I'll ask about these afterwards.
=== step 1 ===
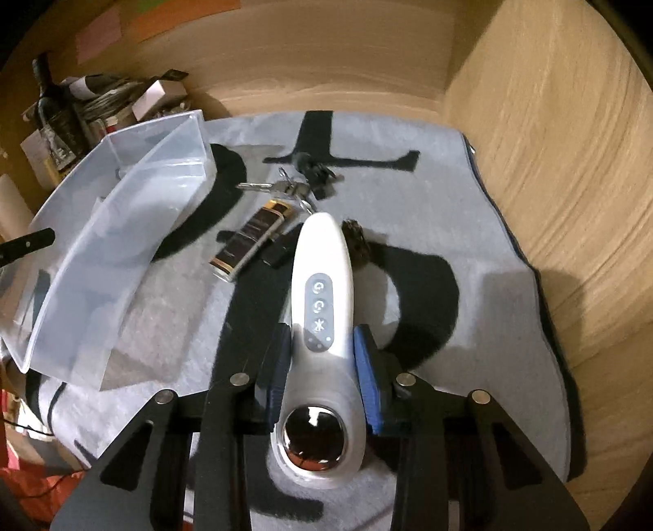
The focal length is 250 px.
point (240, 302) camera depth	0.160 m
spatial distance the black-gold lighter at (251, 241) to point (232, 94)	0.331 m
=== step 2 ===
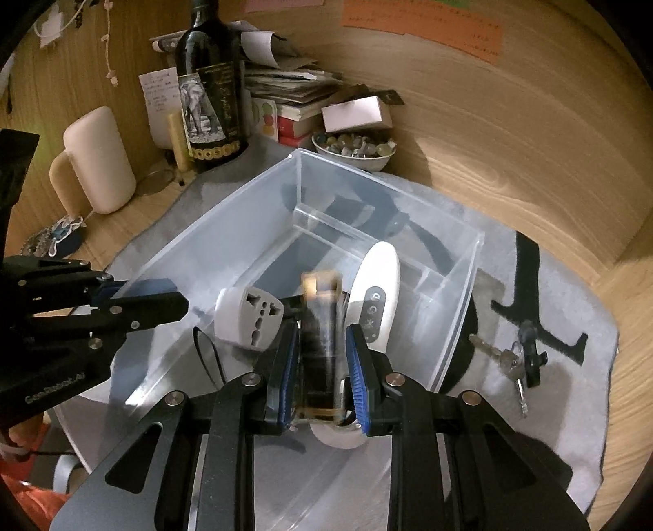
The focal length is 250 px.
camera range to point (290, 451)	0.129 m
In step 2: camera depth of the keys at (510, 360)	0.167 m
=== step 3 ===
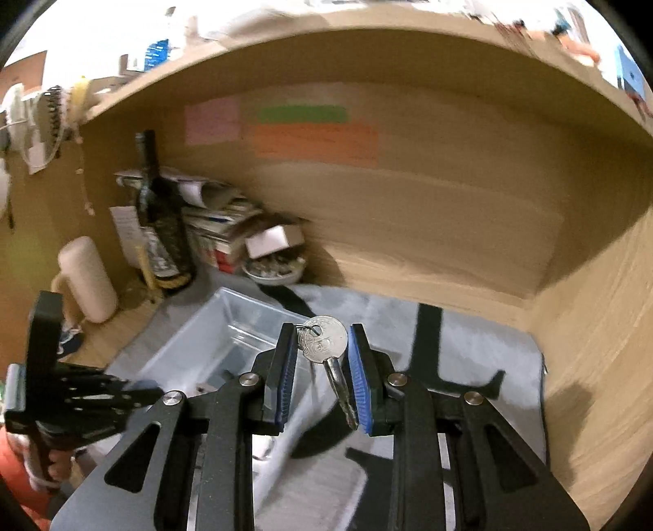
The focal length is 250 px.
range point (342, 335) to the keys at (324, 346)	0.011 m
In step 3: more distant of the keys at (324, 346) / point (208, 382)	Point (208, 382)
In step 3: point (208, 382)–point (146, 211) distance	0.249 m
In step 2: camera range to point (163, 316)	0.121 m
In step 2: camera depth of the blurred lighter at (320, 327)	0.121 m
